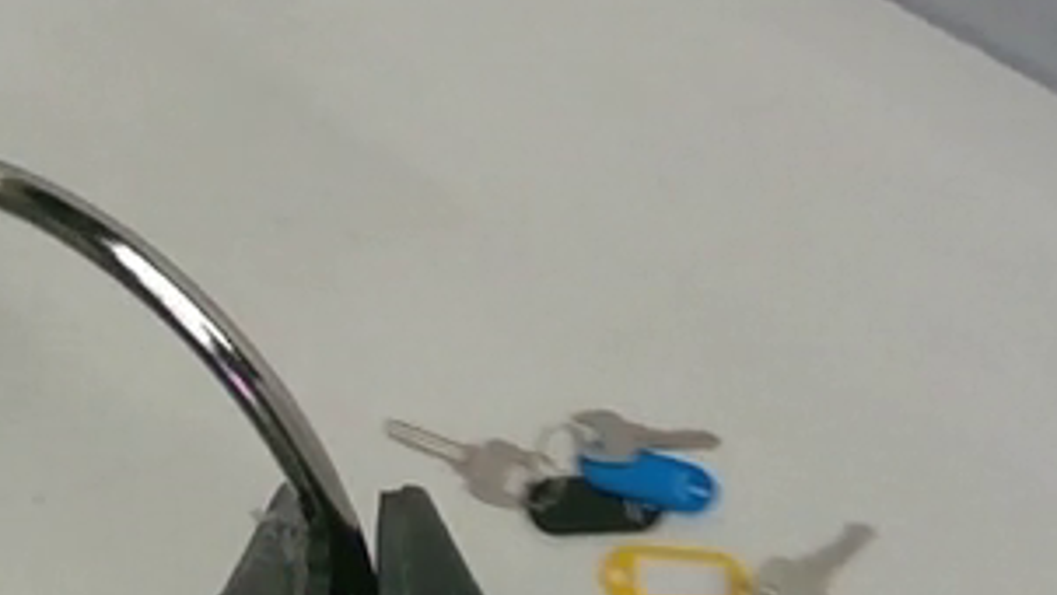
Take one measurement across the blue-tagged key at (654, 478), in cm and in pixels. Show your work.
Physical span ≈ 4.8 cm
Edges: (579, 457), (717, 496)
Span in pixels = √((717 - 579)² + (496 - 457)²) = 143 px
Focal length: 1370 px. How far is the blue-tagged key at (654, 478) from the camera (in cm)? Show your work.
Distance from the camera = focal length · physical span / span in pixels = 1370 · 4.8 / 143 = 46.0 cm
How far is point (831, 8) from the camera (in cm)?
62.7
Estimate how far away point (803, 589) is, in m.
0.445
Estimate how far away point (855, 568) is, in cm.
45.3
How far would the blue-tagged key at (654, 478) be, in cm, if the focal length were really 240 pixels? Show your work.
Distance from the camera = focal length · physical span / span in pixels = 240 · 4.8 / 143 = 8.1 cm
